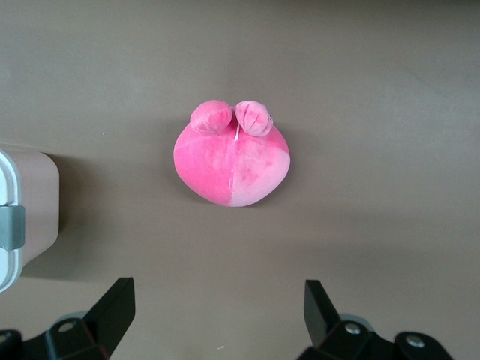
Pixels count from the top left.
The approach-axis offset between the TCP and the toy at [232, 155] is 0.258m.
